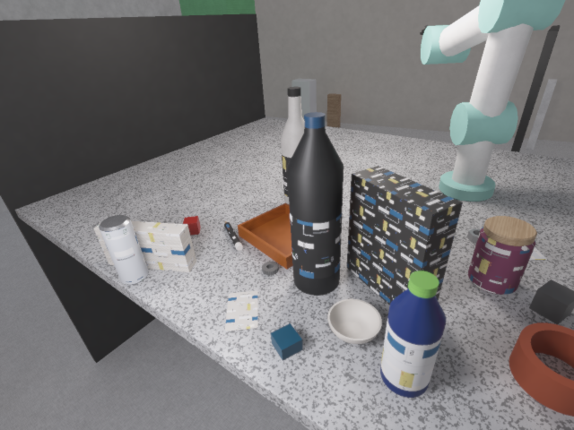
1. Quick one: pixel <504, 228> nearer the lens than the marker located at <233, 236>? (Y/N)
Y
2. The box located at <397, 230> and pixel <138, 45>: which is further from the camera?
pixel <138, 45>
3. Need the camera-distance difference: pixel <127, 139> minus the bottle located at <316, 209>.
~670 mm
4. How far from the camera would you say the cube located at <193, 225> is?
~766 mm
